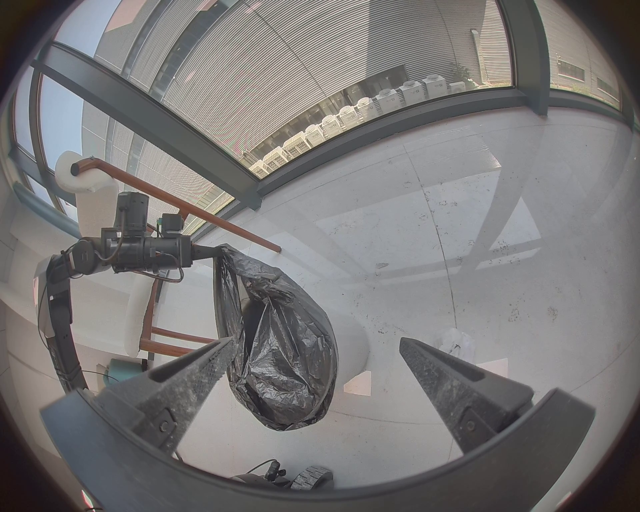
1. From the camera, how far is the point at <362, 208>, in mm?
556 mm
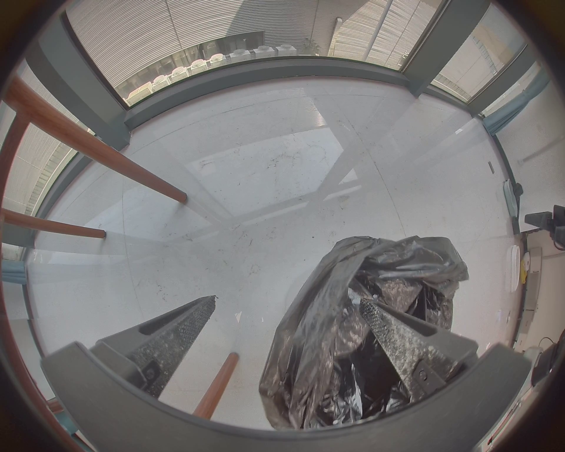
2. From the camera, how far is the point at <317, 230>, in mm?
370 mm
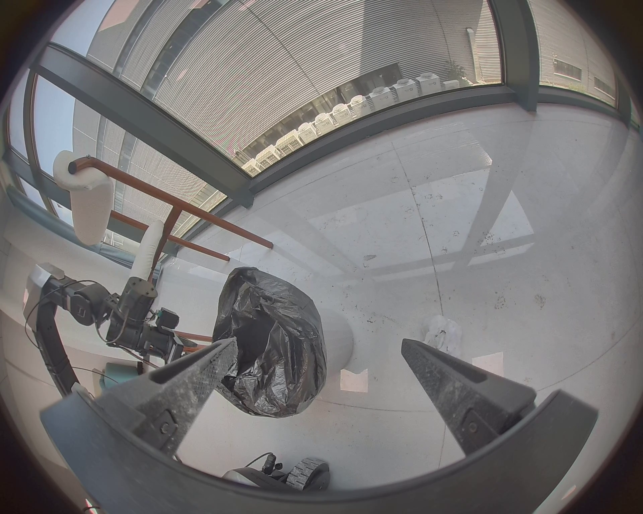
3. From the camera, how far is the point at <380, 151>, in mm?
603 mm
